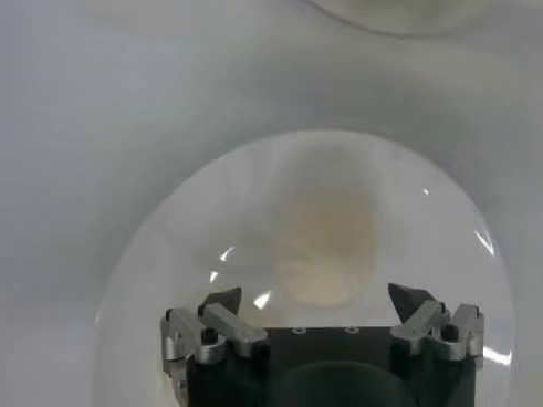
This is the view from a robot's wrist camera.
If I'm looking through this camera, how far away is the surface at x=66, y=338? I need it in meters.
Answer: 0.247 m
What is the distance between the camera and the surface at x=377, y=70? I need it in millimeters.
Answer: 287 mm
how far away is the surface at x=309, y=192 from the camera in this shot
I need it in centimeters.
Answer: 26.1 cm
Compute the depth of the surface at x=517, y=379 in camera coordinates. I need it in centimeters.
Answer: 31.2 cm
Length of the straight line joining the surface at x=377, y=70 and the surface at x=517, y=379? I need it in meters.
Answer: 0.304 m
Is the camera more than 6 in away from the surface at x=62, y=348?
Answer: yes
